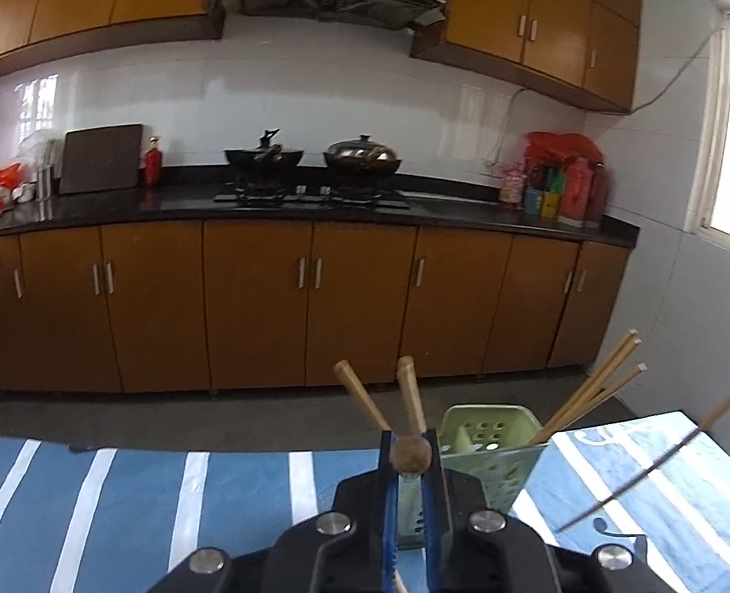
Operator: Tell me by how much the surface at (234, 312) is farther from the camera than the blue-striped bench at (143, 508). Report lengths in meters. Number only.
Robot: 1.04
Operator: what depth is the surface at (473, 1) at
Report lengths in meters. Number only.
Robot: 1.33
Operator: Find the depth of the surface at (290, 113). Report lengths in meters. Number only.
Robot: 1.70
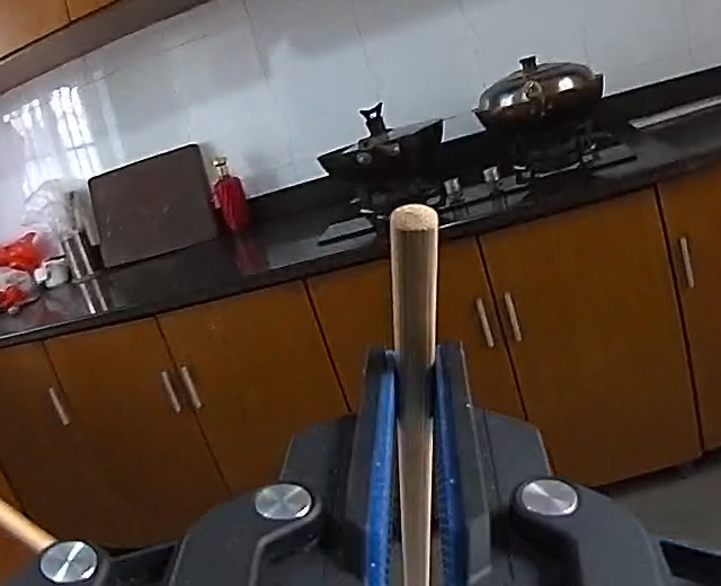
Operator: Tell me by how much the surface at (242, 111) is farther from the camera than the surface at (589, 410). Report lengths in meters. Number only.
Robot: 0.51
Operator: what depth is the surface at (364, 209) at
Report lengths in meters. Number only.
Robot: 1.68
Operator: Find the depth of the surface at (63, 26). Report lengths in meters. Number only.
Robot: 1.60
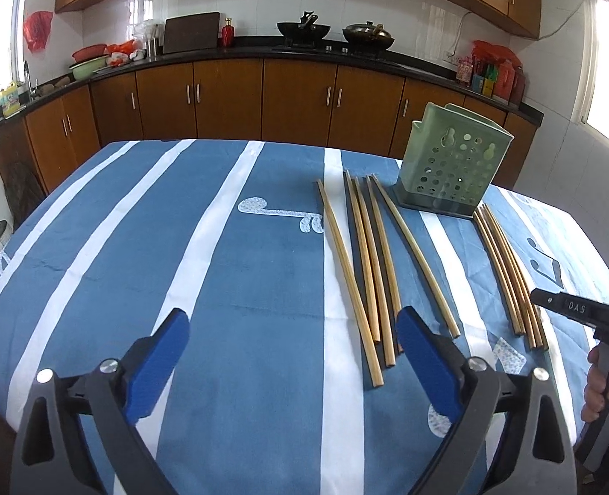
Operator: Tell me by how much the surface at (336, 136) is farther from the camera than the table at (124, 235). Report lengths in meters. Number only.
Robot: 1.12
Operator: what depth is the green perforated utensil holder at (454, 164) at
Report lengths in meters. Number only.
Robot: 0.28
Operator: Find the depth of the surface at (167, 153). Report lengths in meters. Number only.
Robot: 0.37
